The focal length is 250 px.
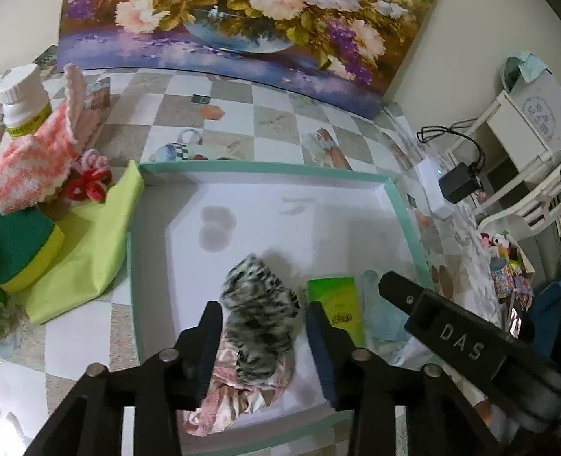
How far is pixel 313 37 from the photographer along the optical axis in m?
0.307

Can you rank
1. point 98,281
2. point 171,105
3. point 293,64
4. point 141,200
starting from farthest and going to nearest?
1. point 293,64
2. point 171,105
3. point 141,200
4. point 98,281

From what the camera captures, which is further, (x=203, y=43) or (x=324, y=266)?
(x=203, y=43)

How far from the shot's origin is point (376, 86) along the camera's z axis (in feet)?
1.257

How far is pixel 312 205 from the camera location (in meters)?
0.264

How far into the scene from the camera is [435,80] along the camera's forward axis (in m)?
0.434

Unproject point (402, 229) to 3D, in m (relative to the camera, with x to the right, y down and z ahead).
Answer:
(0.154, -0.001, 0.288)

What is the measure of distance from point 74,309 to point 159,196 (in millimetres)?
124

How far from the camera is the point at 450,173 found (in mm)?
354

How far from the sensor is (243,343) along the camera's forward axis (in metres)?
0.142

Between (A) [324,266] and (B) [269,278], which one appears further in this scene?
(A) [324,266]

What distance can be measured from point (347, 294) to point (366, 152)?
24.8cm

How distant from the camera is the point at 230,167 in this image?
0.734ft

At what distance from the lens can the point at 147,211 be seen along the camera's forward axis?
19.4 cm

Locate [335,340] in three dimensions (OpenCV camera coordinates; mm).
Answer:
(21, 42, 86)

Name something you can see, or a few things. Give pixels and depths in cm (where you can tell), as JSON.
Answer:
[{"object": "black-and-white spotted scrunchie", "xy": [259, 306], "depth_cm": 15.7}, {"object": "green-yellow sponge", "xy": [19, 244]}, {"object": "pink floral cloth", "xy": [231, 395], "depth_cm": 13.4}, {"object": "white bottle", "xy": [20, 103]}, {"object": "green tissue pack", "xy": [338, 304], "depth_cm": 19.3}, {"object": "lime cloth", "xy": [87, 242], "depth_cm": 16.3}]

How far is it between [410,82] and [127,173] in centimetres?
59.2

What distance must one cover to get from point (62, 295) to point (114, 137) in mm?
176
